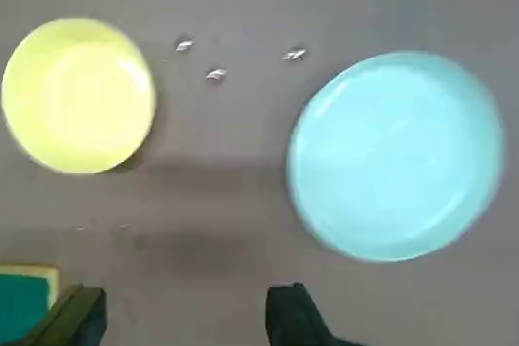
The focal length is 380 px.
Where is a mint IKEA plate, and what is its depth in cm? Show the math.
Location: (395, 162)
Edge pixels: (295, 207), (494, 107)
Size in the image = √((494 − 295)² + (207 − 107)²) = 223 px
Real size ≈ 18.9 cm
Distance from the camera = focal length × real size ÷ size in the image = 380 × 18.9 ÷ 223 = 32.2 cm
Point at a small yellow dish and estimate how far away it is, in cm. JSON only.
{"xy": [78, 92], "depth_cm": 33.1}
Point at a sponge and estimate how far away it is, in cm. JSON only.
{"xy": [18, 293], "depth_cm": 34.3}
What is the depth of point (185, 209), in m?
0.36
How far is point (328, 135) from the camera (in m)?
0.34
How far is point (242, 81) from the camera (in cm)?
33.6
